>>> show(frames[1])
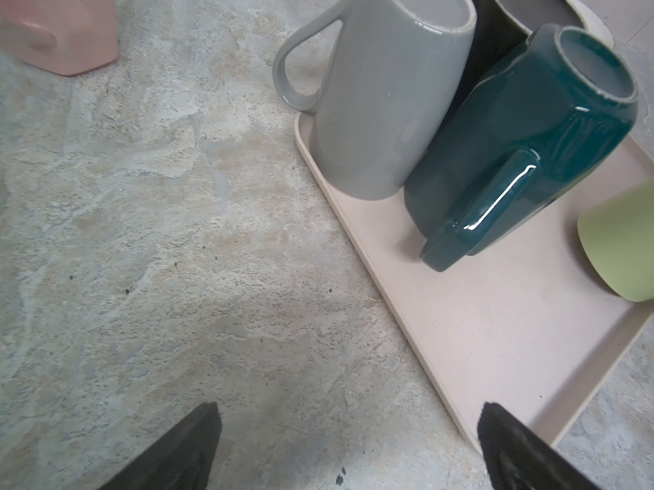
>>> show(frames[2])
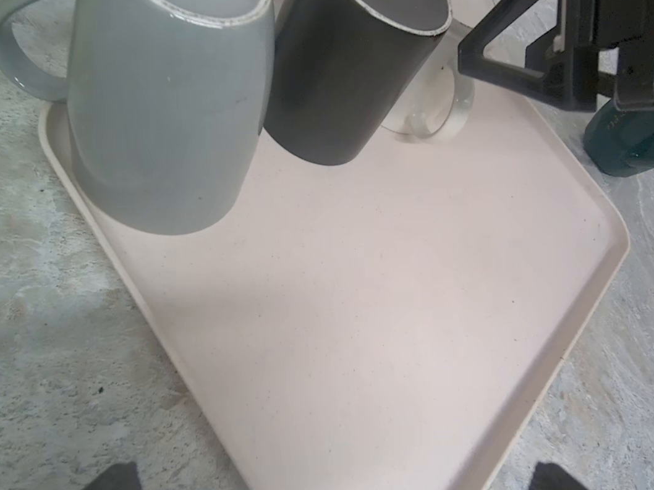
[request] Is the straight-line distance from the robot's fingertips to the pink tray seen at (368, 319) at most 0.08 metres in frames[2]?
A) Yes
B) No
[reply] B
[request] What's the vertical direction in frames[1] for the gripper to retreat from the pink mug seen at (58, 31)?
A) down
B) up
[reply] A
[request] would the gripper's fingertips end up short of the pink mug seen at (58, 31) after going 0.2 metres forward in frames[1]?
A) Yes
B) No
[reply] B
